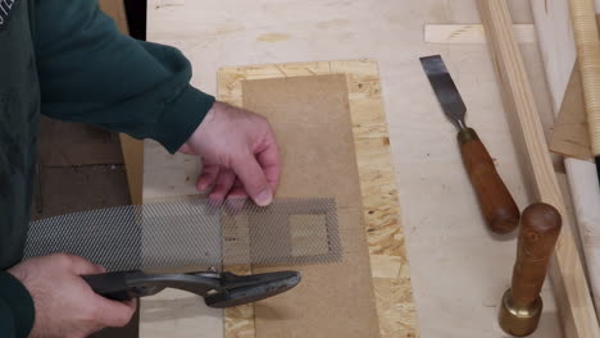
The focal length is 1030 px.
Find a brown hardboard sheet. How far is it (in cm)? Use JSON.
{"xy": [572, 123], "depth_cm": 138.3}
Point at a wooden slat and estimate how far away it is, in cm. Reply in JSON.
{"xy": [472, 33], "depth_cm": 153.6}
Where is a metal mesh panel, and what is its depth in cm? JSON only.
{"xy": [194, 234], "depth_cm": 135.7}
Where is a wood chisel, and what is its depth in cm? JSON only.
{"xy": [473, 152], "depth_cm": 139.2}
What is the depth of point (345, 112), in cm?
146.7
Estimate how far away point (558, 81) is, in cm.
144.8
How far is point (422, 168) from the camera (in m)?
1.424
